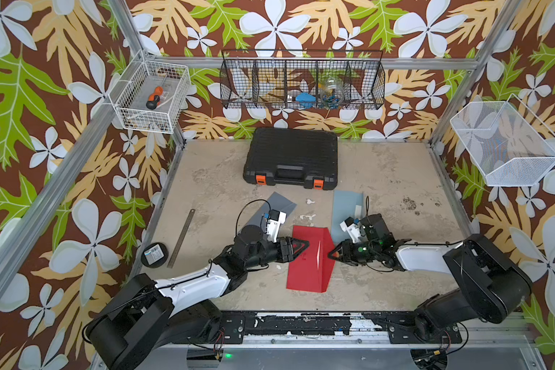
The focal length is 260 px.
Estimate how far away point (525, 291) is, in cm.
45.2
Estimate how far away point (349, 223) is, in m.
0.871
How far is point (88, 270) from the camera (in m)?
0.698
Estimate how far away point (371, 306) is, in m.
0.802
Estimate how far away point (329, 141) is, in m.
1.128
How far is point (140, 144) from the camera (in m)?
0.961
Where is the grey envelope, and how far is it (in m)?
(277, 202), 1.032 m
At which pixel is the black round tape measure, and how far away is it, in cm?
(154, 254), 87.5 cm
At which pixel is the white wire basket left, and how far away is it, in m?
(150, 96), 0.819 m
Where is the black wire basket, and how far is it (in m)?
(263, 79), 0.998 m
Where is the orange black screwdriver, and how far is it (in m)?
(153, 100), 0.812 m
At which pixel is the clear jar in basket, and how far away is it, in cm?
(331, 96), 98.3 cm
